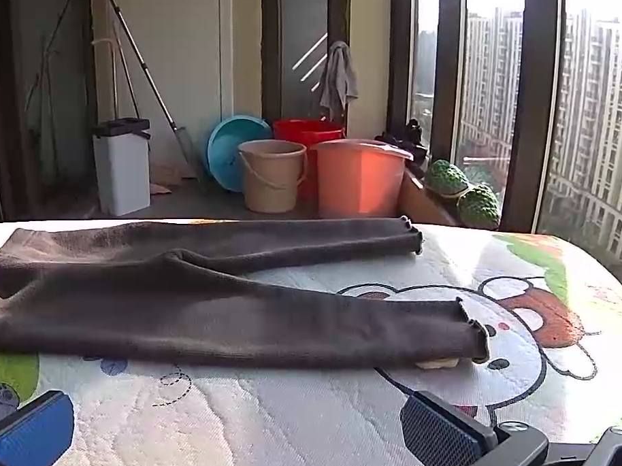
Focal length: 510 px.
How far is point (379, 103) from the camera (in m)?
2.328
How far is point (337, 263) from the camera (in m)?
0.509
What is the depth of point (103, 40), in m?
2.186
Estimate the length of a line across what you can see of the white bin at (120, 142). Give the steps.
Physical span ≈ 22.1 cm
Opposite edges: (96, 167), (148, 167)
Apparent span = 148 − 96 = 52 px
